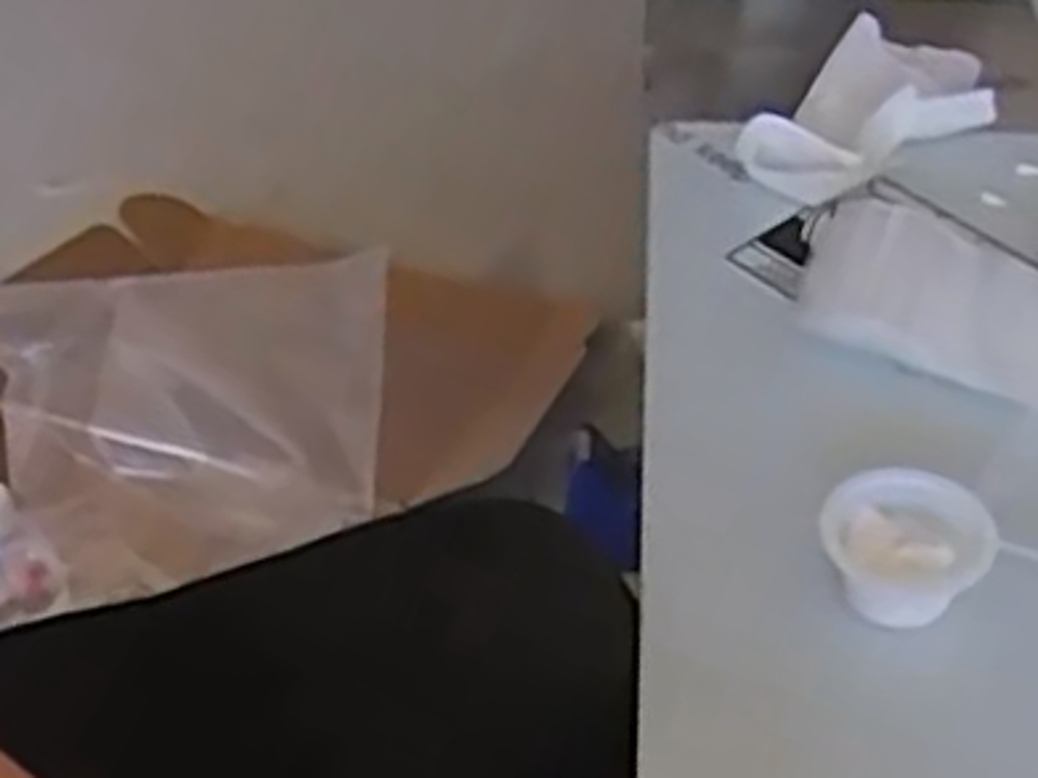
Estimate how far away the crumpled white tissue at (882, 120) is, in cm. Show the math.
Opposite edges: (742, 170), (976, 58)
Physical size ≈ 11.3 cm
Apparent size = √((976 − 742)² + (170 − 58)²) = 259 px
Focal length ≈ 1580 px
Depth = focal length × physical size ÷ apparent size = 1580 × 11.3 ÷ 259 = 68.9 cm
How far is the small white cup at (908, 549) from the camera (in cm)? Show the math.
Opposite edges: (820, 542), (999, 542)
Physical size ≈ 5.8 cm
Apparent size = 999 − 820 = 179 px
Depth = focal length × physical size ÷ apparent size = 1580 × 5.8 ÷ 179 = 51.2 cm
